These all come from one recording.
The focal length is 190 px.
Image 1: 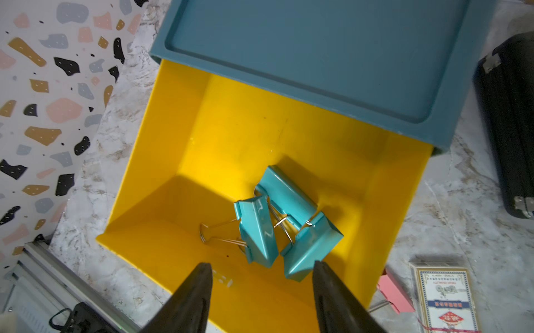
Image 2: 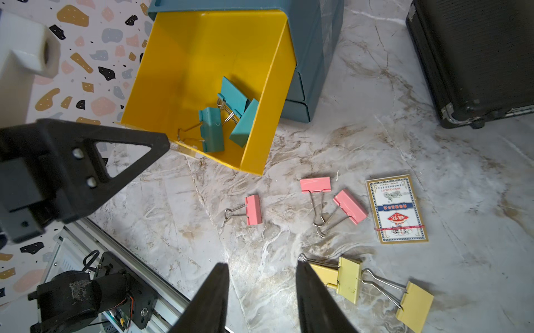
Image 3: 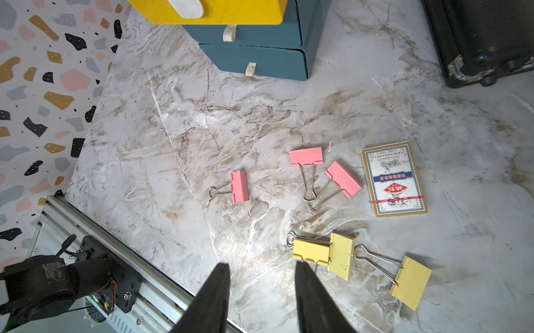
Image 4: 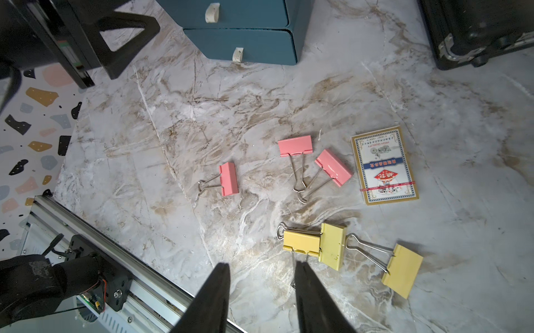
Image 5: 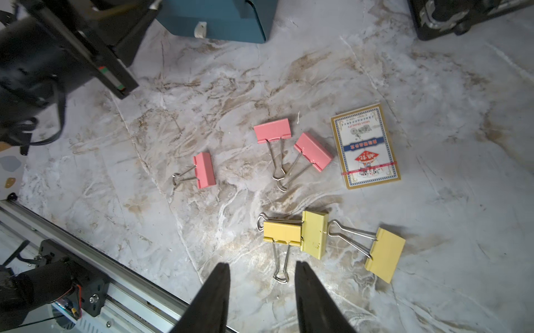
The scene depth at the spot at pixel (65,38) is 158 mm.
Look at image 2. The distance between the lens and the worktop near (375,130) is 322 mm.
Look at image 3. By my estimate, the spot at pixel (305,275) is 82 mm from the camera.
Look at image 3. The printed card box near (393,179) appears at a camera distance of 247 mm.
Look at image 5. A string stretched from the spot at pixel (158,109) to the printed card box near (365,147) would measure 345 mm.
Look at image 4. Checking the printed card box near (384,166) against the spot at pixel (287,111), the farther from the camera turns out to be the spot at pixel (287,111).
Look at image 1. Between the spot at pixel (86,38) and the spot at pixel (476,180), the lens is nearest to the spot at pixel (476,180).
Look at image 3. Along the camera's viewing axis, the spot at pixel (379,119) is 280 mm out.
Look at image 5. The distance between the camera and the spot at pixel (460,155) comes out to 215 mm.
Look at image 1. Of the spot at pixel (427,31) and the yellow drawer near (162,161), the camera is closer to the spot at pixel (427,31).
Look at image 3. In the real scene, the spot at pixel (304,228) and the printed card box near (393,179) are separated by 140 mm, point to point.
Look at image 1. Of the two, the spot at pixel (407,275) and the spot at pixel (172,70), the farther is the spot at pixel (407,275).
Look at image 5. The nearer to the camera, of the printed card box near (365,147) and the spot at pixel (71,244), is the printed card box near (365,147).
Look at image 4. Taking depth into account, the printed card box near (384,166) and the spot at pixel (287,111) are 159 mm apart.
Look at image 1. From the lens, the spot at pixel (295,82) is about 106 mm away.
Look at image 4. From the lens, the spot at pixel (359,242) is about 255 mm away.
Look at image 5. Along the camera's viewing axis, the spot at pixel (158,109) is 343 mm out.
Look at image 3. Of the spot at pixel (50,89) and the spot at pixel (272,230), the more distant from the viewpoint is the spot at pixel (50,89).
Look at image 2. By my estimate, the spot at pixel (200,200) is 414 mm from the camera.
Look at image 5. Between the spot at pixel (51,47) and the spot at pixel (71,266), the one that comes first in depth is the spot at pixel (51,47).
